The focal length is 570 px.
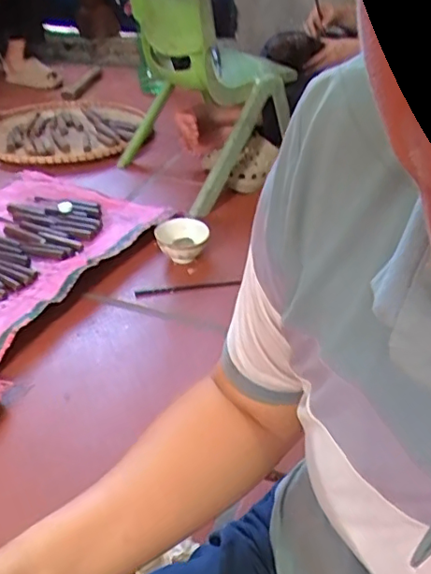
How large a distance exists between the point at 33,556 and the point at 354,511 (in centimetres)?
18.8

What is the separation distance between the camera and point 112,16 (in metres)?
2.116

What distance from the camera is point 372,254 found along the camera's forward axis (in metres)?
0.261

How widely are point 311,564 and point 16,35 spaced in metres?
1.974

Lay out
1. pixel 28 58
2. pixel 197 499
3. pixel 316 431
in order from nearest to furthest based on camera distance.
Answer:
pixel 316 431, pixel 197 499, pixel 28 58

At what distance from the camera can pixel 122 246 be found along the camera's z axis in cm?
110.0

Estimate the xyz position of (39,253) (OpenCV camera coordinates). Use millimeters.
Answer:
(-349, -66, 1113)

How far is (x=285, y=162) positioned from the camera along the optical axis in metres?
0.296

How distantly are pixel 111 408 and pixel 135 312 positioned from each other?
0.206m

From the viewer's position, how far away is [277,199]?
305 mm

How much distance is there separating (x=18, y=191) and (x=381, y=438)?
4.045 feet

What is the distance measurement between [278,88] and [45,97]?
902 millimetres

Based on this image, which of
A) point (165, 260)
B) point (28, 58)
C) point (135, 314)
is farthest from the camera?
point (28, 58)

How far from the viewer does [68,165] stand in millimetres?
1433

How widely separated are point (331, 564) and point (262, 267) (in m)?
0.204

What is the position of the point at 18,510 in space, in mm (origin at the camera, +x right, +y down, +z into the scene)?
(-256, 291, 719)

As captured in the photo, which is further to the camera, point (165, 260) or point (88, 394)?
point (165, 260)

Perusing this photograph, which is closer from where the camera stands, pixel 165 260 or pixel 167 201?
pixel 165 260

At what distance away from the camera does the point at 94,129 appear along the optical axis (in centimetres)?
163.2

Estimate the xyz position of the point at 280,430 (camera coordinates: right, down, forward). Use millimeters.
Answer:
(48, 105, 413)

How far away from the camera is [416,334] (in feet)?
0.670

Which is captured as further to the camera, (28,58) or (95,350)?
(28,58)

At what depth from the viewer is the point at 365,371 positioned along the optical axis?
26.4 centimetres
